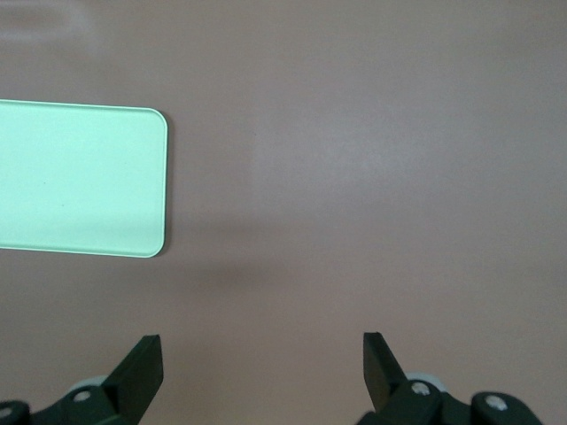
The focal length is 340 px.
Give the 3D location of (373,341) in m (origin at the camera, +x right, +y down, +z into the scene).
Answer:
(0.036, 0.052, 0.138)

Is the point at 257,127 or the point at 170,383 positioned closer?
the point at 257,127

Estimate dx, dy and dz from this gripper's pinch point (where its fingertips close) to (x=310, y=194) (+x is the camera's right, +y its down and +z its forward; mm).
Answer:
(55, -94, 445)

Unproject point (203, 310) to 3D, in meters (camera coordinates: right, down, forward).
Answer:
(-0.152, 0.178, 0.632)

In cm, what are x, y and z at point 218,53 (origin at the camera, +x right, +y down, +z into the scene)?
(-11.6, -27.8, 59.0)

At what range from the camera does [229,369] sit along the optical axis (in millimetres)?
642

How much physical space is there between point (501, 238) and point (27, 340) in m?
0.900

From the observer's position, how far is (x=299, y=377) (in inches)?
25.18

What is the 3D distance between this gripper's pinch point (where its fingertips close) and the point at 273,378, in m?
0.539

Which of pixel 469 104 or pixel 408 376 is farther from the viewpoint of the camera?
pixel 408 376

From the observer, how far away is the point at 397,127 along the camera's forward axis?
595 mm

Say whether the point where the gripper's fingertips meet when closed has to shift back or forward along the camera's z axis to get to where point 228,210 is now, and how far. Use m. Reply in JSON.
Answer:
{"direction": "forward", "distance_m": 0.451}

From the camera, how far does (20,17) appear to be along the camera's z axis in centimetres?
59.2

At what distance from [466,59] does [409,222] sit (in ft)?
0.967

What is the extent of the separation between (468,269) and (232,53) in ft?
1.858

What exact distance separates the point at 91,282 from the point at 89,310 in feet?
0.180

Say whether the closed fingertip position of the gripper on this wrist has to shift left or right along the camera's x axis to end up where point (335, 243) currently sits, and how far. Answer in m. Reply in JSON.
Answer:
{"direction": "right", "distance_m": 0.100}

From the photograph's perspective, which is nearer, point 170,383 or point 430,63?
point 430,63

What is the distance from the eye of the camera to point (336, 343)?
2.074 ft

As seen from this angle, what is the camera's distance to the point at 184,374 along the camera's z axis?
0.644 meters

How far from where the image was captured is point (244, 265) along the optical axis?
62.3cm

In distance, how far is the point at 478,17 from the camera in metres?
0.574

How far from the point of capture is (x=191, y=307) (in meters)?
0.632

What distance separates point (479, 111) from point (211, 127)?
0.468 metres

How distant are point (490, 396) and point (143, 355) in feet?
0.386
